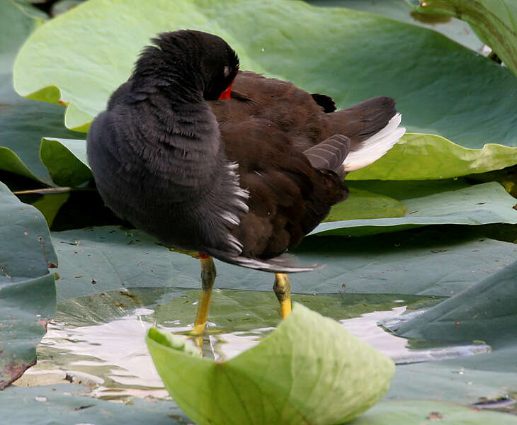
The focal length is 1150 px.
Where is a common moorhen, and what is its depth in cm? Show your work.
Location: (227, 157)
Endpoints: (89, 132), (378, 157)
Size in the image = √((378 − 89)² + (157 − 132)²) = 290 px
Actual size ≈ 23.3 cm
Depth = focal length × actual size ÷ size in the image = 1150 × 23.3 ÷ 290 = 92.4 cm
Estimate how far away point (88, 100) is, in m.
1.13
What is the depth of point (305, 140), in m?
1.00
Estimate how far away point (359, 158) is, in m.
1.04
